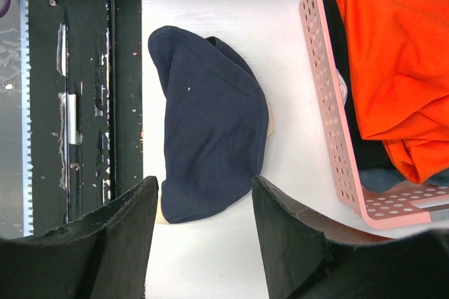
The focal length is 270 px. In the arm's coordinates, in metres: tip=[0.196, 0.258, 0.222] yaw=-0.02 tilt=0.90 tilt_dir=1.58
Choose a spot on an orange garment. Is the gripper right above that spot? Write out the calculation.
Orange garment: pixel (409, 35)
Where the gripper would land: (211, 166)
Gap right in the picture: about 0.189 m
Gap up in the picture: about 0.128 m
Picture right, in the arm's axes = (cos(yaw), sin(yaw)) = (cos(-0.02), sin(-0.02)) = (1.000, -0.020)
Picture up, in the arm's axes = (-sin(yaw), cos(yaw)) = (0.020, 1.000)
Move = gap right * picture right + gap up * picture up = 0.189 * (1.000, -0.020) + 0.128 * (0.020, 1.000) = (0.192, 0.124) m
Target = tip + move = (0.196, 0.258) + (0.192, 0.124) = (0.388, 0.382) m
Length of the move = sqrt(0.192^2 + 0.124^2) = 0.229 m
Lined up (within 0.02 m)? 0.229 >= 0.02, so no
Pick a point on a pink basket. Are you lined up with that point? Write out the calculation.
Pink basket: pixel (390, 210)
Where the gripper would land: (211, 166)
Gap right in the picture: about 0.192 m
Gap up in the picture: about -0.045 m
Picture right, in the arm's axes = (cos(yaw), sin(yaw)) = (cos(-0.02), sin(-0.02)) = (1.000, -0.020)
Picture up, in the arm's axes = (-sin(yaw), cos(yaw)) = (0.020, 1.000)
Move = gap right * picture right + gap up * picture up = 0.192 * (1.000, -0.020) + (-0.045) * (0.020, 1.000) = (0.191, -0.049) m
Target = tip + move = (0.196, 0.258) + (0.191, -0.049) = (0.387, 0.209) m
Length of the move = sqrt(0.191^2 + (-0.049)^2) = 0.197 m
Lined up (within 0.02 m)? 0.197 >= 0.02, so no
